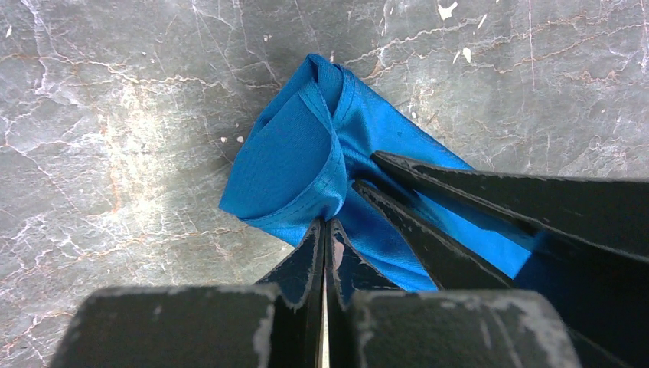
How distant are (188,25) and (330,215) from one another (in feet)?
0.31

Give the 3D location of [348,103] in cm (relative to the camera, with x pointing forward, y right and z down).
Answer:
(14.0, 0.8, -3.5)

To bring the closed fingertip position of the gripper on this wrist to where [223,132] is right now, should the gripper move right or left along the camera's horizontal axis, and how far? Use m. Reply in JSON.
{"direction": "left", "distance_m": 0.045}

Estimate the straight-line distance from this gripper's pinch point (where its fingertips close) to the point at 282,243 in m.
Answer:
0.04

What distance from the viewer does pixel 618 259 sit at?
0.237 feet

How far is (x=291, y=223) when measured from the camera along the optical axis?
0.14 metres

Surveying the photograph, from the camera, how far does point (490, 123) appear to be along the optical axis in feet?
0.63

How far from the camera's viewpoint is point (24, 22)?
11.4 cm

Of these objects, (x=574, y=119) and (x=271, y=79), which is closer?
(x=271, y=79)

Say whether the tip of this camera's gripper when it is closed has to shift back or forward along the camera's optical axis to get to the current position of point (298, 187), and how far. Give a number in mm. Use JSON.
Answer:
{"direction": "back", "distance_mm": 21}

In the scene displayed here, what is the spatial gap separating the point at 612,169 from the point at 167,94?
29.9 cm

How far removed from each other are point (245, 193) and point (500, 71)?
0.503 ft

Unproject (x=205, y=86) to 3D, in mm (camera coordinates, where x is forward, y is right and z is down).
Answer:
(138, -52, -41)

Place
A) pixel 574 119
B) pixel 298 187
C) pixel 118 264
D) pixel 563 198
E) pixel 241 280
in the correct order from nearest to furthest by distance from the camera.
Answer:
pixel 563 198
pixel 298 187
pixel 118 264
pixel 241 280
pixel 574 119

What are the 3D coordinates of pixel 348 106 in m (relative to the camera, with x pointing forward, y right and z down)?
(0.141, 0.008, -0.033)

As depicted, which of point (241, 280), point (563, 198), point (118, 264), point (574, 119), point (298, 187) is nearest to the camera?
point (563, 198)

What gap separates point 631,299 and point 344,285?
6.9cm

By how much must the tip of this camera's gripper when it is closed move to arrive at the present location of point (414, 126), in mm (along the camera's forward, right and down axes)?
(13, 44, -47)

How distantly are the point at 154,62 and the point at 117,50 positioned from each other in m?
0.01

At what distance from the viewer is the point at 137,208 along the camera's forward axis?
14.5cm

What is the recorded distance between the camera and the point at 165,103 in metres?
0.14

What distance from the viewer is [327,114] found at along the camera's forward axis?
0.13 meters

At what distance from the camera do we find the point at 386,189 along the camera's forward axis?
0.465 ft

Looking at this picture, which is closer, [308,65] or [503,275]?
[503,275]

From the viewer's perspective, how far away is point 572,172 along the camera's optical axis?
0.23m

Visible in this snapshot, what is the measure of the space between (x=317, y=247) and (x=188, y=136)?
3.10 inches

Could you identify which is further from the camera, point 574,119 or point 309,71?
point 574,119
